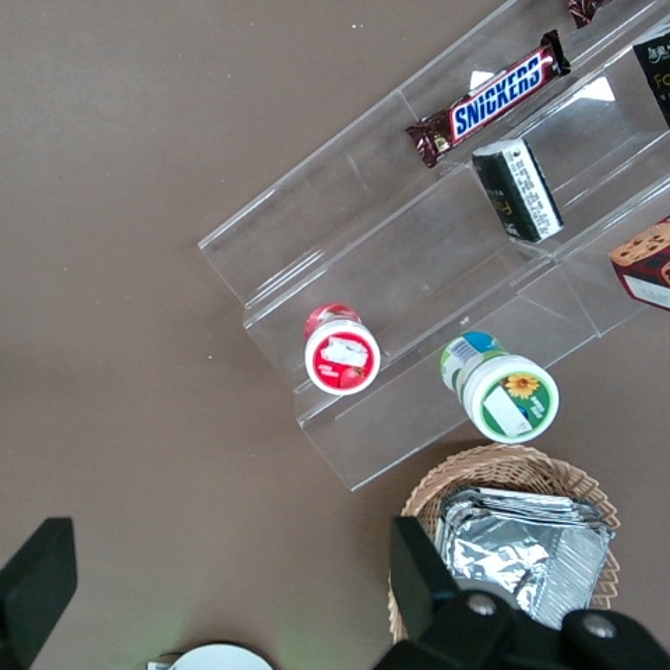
If the gripper drifted off the sunflower at (521, 387) and ended up over the lid at (341, 349), which way did it drift, right or left? -> Left.
Sweeping your eyes across this photo in one direction, from which side, right or left, should you start so that the sunflower at (521, 387) is seen before the lid at (341, 349)? -> Right.
